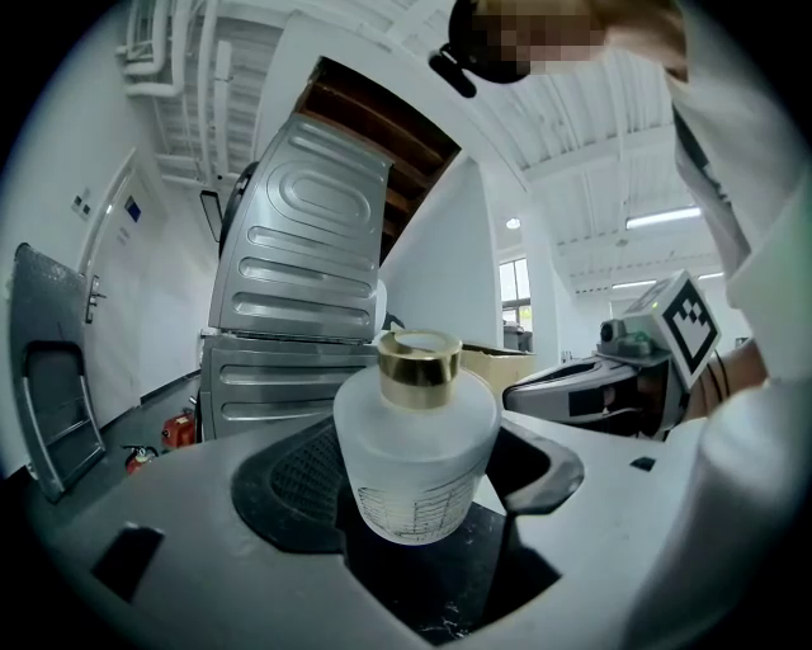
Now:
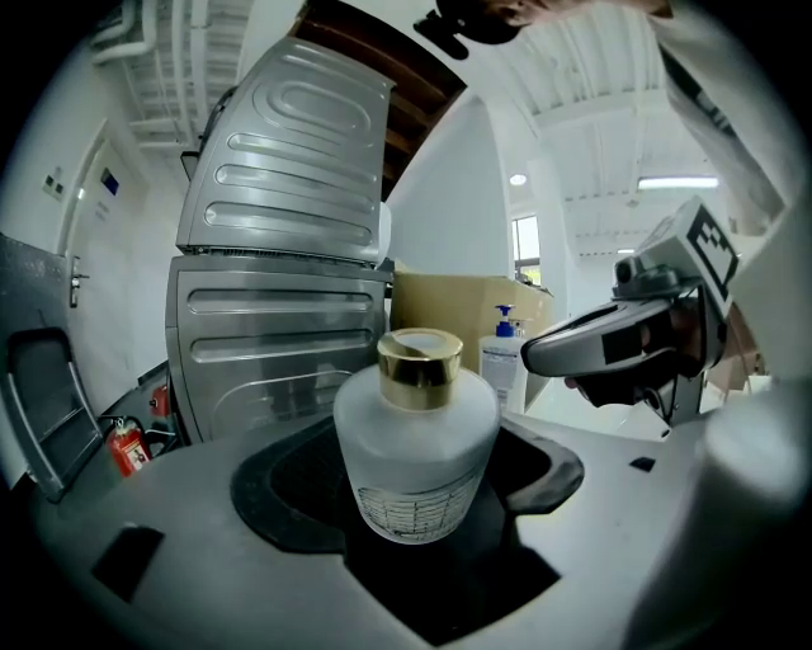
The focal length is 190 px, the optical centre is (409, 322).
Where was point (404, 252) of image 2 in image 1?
[400, 305]
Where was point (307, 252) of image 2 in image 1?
[313, 335]
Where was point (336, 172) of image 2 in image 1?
[338, 262]
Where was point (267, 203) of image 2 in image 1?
[280, 294]
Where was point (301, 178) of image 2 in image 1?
[308, 270]
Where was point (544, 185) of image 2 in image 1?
[534, 233]
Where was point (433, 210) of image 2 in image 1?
[428, 266]
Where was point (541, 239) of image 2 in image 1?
[531, 282]
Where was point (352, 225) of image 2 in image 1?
[351, 309]
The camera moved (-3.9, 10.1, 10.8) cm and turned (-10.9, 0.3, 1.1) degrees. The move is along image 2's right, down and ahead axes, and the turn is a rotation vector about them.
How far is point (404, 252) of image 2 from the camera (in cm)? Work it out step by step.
In image 1: (400, 305)
Lens distortion: small
With the camera's turn undone = (400, 305) rotated by (10.9, -0.3, -1.1) degrees = (398, 268)
Shift in y = 268 - 252 = 16 px
Pixels from centre = 268 - 322 = -54 px
Depth = (focal length * move down - pixels from centre * move ahead) / shift = (190 * 10.1 - (-54) * 10.8) / 16 = (1919 - (-583.2)) / 16 = 2502.2 / 16 = 156.4 cm
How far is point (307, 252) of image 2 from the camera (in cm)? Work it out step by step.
In image 1: (313, 335)
Lens distortion: too large to triangulate
Estimated depth ≈ 37.5 cm
